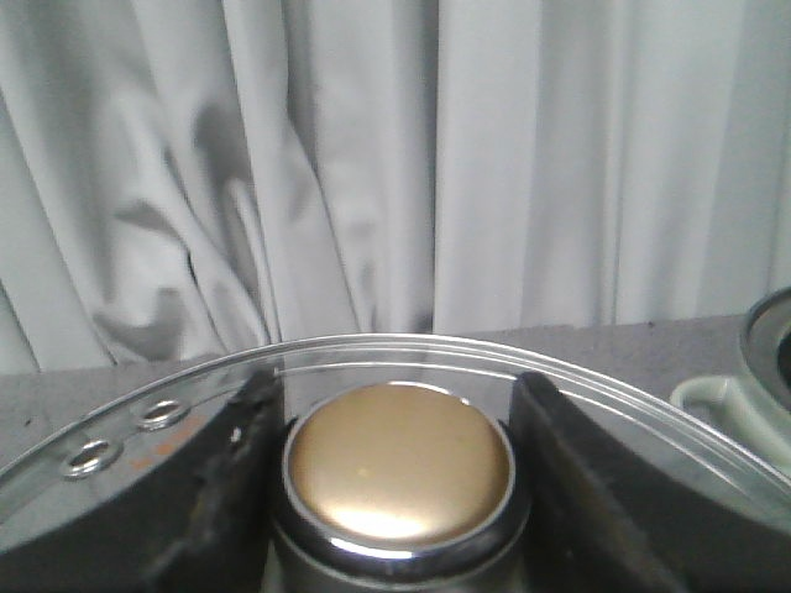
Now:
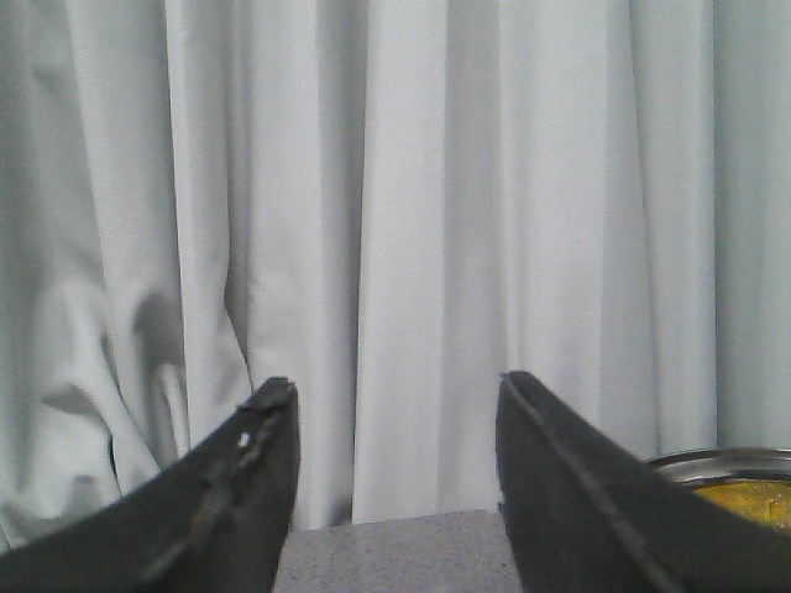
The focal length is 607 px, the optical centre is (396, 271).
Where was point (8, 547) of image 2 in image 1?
[107, 360]
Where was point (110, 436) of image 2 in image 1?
[187, 251]
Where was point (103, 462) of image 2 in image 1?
[184, 276]
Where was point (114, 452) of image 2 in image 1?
[193, 266]
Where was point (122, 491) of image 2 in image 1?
[206, 304]
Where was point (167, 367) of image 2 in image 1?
[235, 182]
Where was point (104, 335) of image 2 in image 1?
[166, 149]
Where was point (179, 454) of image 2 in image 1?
[259, 270]
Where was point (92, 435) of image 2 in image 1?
[169, 250]
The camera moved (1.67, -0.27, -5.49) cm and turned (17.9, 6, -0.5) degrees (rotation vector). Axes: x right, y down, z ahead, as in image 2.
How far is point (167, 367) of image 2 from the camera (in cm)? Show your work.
Same point in image 1: (235, 182)
Lens distortion: small
With the camera's turn undone = (235, 182) rotated by (-17.9, -6, 0.5) degrees = (164, 372)
Shift in y = 372 - 367 = 5 px, too small to triangulate
Estimated depth ≈ 62.0 cm
